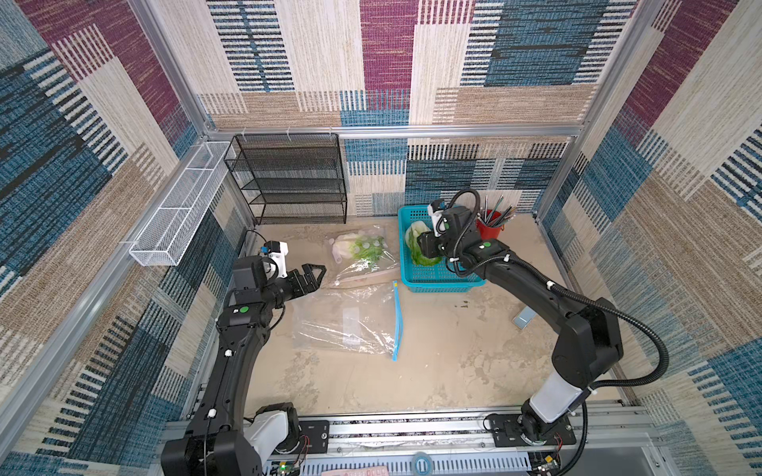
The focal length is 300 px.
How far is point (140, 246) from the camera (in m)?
0.66
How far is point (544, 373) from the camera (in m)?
0.84
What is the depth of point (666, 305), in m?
0.71
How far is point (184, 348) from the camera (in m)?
0.84
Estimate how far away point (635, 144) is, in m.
0.78
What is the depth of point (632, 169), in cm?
79.3
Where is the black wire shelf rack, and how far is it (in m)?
(279, 176), 1.114 m
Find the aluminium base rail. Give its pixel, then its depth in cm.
(456, 438), 74.8 cm
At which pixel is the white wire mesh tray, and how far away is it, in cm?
(170, 232), 73.0 cm
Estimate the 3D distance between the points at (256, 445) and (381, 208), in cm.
91.1
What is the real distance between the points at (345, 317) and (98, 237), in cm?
62.1
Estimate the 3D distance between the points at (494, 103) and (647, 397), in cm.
90.1
